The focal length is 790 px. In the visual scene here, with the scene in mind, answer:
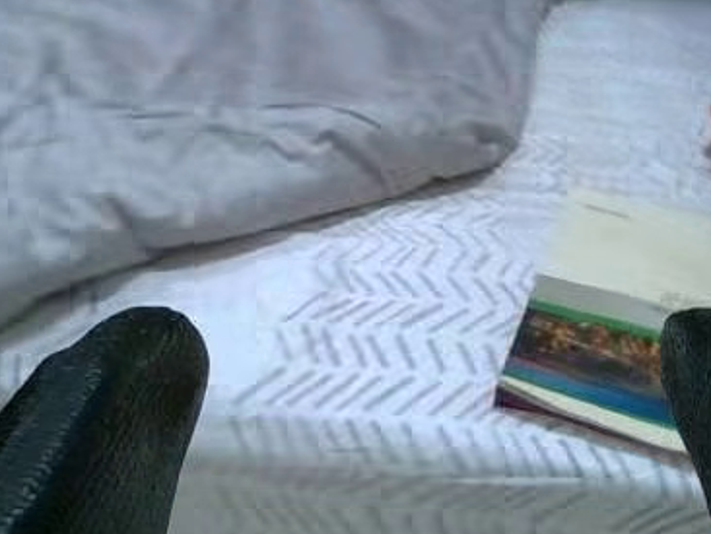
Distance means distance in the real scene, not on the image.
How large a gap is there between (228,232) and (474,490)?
25.8cm

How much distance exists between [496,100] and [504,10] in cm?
26.5

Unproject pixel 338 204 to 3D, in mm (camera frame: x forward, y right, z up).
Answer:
(636, -13, 49)

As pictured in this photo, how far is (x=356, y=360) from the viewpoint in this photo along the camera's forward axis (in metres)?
0.52

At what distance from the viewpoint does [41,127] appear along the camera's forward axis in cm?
64.9

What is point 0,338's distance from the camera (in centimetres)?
52.6

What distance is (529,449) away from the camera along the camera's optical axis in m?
0.47

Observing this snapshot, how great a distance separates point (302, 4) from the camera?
1041 mm

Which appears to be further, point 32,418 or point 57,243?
point 57,243

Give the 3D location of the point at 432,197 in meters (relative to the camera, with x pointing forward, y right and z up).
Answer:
(0.684, 0.067, 0.060)

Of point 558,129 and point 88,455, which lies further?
point 558,129

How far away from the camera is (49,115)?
2.188 ft

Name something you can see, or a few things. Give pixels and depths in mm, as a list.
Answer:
- book (624, 321): 548 mm

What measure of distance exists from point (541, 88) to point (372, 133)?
0.33m

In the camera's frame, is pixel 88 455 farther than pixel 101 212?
No

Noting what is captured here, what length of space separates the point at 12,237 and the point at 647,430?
421mm

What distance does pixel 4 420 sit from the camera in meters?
0.07

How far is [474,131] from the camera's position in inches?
29.05
